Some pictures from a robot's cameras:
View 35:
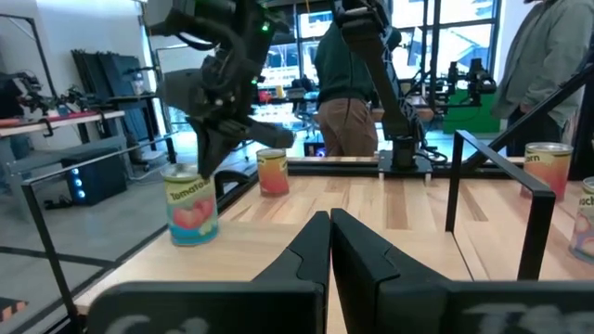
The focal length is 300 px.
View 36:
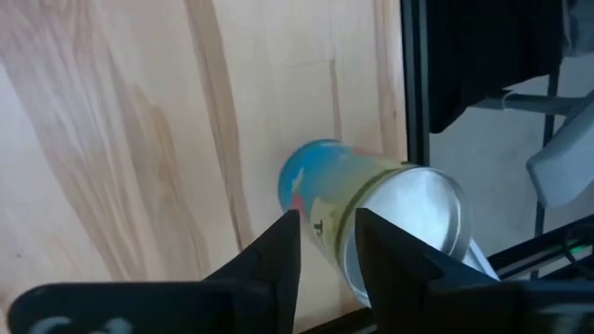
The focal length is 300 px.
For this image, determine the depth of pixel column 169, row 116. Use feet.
Around 0.6 ft.
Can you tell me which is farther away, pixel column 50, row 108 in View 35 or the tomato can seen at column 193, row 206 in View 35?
Pixel column 50, row 108 in View 35.
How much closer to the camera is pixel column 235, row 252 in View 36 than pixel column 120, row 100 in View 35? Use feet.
11.3 ft.
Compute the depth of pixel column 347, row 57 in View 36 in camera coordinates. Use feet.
Around 0.7 ft.
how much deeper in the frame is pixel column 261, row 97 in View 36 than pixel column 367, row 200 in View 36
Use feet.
Around 0.2 ft.
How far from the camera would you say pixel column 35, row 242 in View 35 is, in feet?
Around 7.5 ft.
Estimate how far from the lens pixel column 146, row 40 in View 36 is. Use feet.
Around 0.5 ft.
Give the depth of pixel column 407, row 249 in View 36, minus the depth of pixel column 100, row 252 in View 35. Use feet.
-6.7 ft.
